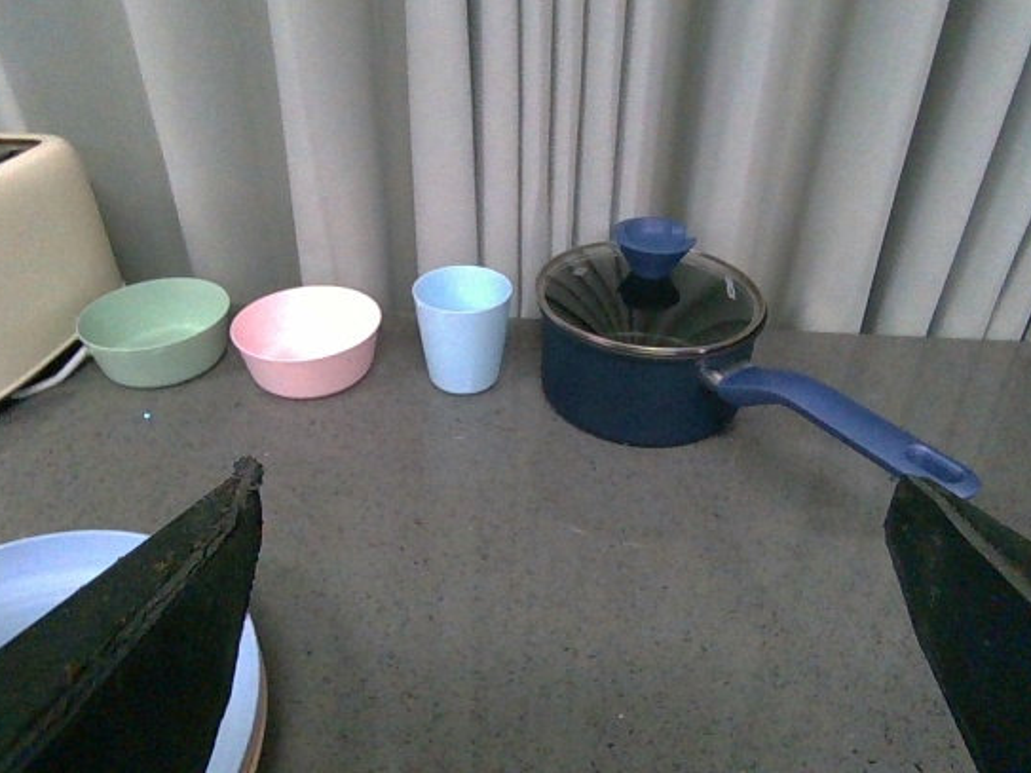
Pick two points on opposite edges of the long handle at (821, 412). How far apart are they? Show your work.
Actual size ≈ 16.6 cm
Opposite edges: (721, 368), (978, 483)
Size in the image = √((978 - 721)² + (483 - 368)²) = 282 px
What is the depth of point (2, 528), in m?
0.460
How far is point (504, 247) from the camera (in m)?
0.648
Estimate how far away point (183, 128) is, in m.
0.617
